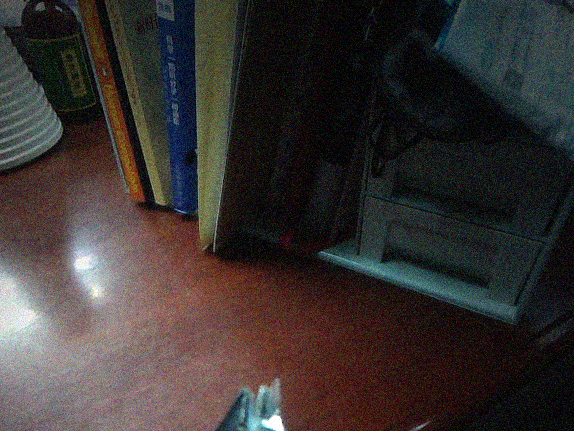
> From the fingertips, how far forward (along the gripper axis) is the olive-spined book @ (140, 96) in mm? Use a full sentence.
The approach-axis offset between the TCP and the olive-spined book @ (140, 96) is 284 mm.
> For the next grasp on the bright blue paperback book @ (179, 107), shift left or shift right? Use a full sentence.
The side of the gripper that the bright blue paperback book @ (179, 107) is on is the left.
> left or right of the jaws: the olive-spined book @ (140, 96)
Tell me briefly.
The olive-spined book @ (140, 96) is positioned to the gripper's left.
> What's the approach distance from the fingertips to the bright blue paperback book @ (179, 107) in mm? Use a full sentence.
The remaining forward travel before the fingers are even with the bright blue paperback book @ (179, 107) is 265 mm.
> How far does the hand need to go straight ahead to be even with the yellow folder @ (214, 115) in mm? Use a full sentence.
Projected onto the approach axis, the distance from the fingertips to the yellow folder @ (214, 115) comes to 211 mm.
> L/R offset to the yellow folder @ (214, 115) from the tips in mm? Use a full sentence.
In the left-right direction, the yellow folder @ (214, 115) is displaced from the claw by 44 mm to the left.
